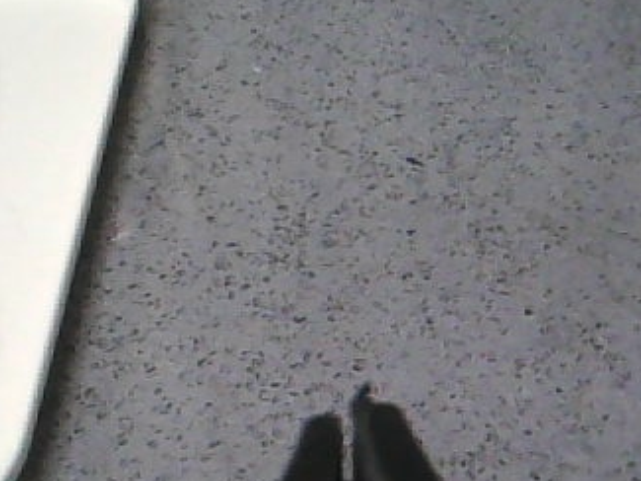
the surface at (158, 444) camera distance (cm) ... 27.6
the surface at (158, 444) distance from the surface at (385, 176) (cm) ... 12.2
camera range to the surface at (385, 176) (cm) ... 33.8
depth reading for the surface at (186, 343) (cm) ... 29.7
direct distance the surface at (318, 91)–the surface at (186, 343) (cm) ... 12.1
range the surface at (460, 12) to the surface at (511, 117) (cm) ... 6.5
